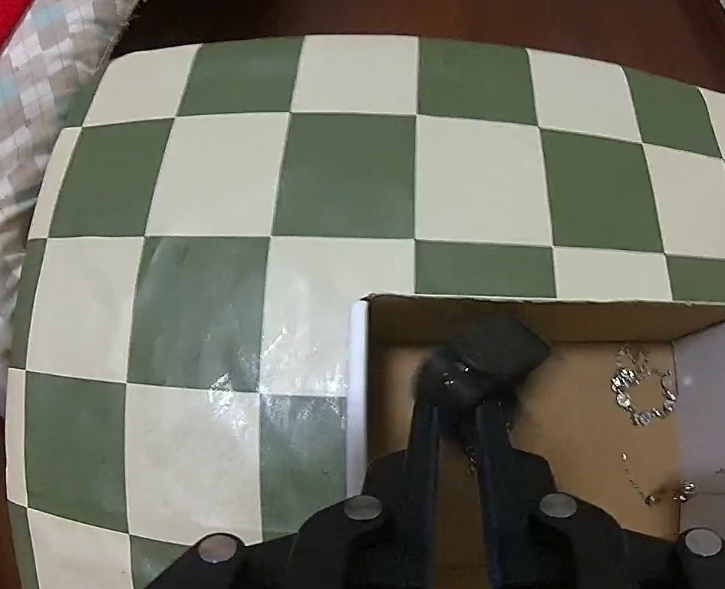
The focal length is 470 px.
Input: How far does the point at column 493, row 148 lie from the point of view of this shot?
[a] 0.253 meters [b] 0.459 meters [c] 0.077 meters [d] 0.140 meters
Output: [a]
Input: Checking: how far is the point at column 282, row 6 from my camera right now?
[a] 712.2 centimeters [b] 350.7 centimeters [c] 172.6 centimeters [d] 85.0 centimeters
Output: [d]
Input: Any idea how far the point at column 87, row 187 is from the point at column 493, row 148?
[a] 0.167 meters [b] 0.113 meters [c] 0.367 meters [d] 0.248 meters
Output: [d]
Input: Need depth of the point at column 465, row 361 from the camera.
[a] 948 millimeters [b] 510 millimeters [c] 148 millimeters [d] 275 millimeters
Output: [c]
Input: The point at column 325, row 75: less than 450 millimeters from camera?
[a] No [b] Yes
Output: [b]
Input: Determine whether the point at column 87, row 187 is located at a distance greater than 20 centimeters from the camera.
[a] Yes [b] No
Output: [a]
